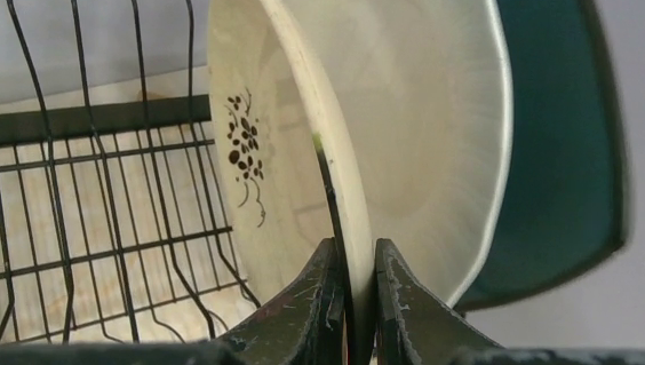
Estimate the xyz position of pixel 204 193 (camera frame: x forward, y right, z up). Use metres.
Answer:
(0.451, -0.103, -0.010)

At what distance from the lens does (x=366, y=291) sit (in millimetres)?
117

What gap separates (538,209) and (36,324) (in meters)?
0.381

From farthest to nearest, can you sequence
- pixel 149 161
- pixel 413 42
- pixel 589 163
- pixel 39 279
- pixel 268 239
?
pixel 149 161, pixel 39 279, pixel 268 239, pixel 413 42, pixel 589 163

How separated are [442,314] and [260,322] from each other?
3.1cm

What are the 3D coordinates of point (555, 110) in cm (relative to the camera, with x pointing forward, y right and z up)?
(13.0, 6.4, 2.0)

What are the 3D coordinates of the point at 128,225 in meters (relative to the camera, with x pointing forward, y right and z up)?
(0.424, -0.158, -0.036)

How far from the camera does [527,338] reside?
380 millimetres

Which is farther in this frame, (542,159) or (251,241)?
(251,241)

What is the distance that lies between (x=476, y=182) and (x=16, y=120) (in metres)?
0.374

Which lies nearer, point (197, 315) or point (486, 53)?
point (486, 53)

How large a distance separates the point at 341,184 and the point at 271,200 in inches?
3.94

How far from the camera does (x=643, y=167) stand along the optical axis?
0.256 metres

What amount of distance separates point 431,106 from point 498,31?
37 mm

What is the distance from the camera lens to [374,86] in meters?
0.182

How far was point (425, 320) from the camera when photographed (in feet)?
0.271

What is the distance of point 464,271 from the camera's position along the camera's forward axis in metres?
0.144

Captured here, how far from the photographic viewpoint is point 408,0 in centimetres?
15.5

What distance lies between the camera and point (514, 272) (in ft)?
0.508

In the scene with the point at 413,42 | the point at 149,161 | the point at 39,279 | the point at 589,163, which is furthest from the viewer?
the point at 149,161

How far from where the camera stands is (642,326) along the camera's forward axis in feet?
0.937

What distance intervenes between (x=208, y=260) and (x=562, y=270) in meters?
0.341

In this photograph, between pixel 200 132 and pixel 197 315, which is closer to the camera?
pixel 197 315
